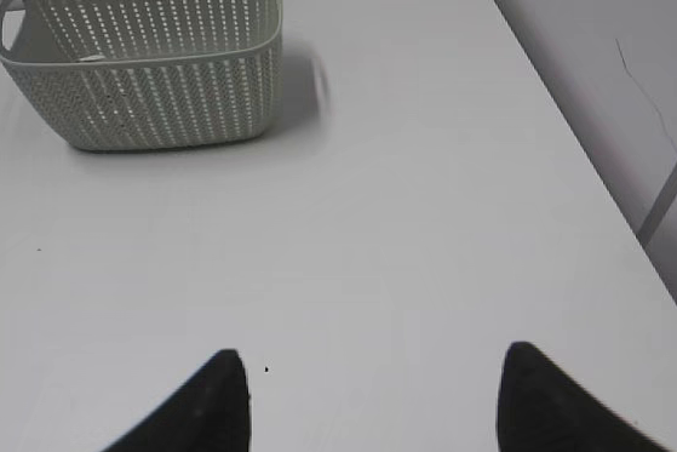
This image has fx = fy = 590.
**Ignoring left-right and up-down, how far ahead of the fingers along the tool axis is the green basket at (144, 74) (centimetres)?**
About 34.5 cm

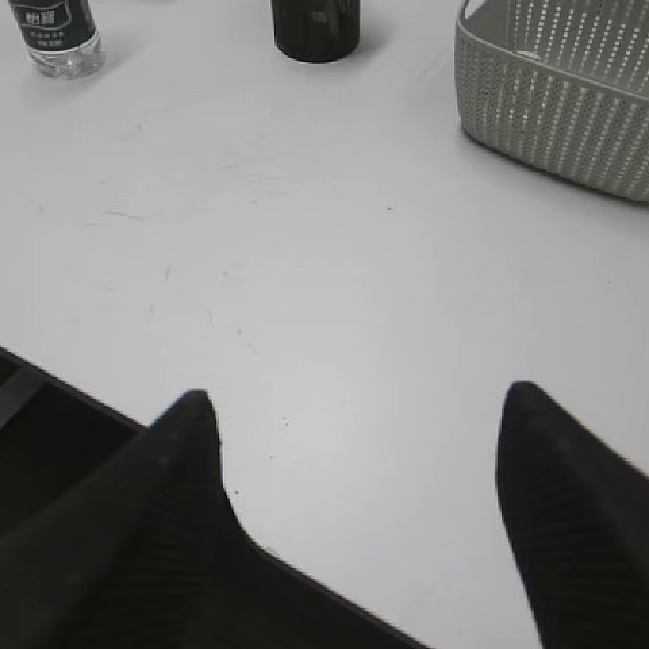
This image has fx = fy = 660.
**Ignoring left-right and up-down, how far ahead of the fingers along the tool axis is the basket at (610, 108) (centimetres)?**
About 33.5 cm

